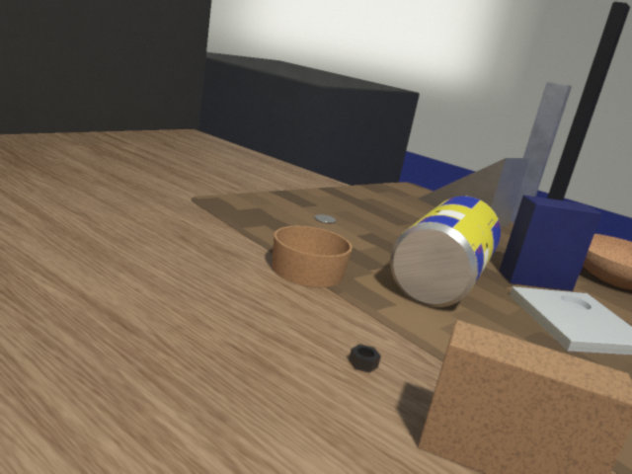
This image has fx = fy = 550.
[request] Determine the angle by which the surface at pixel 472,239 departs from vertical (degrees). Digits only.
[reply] 49
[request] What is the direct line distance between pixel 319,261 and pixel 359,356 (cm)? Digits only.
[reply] 10.4
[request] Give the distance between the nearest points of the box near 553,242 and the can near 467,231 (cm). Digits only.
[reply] 1.3
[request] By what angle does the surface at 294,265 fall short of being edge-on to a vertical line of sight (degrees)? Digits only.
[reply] 5
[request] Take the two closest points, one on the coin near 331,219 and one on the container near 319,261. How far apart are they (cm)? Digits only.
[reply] 9.7
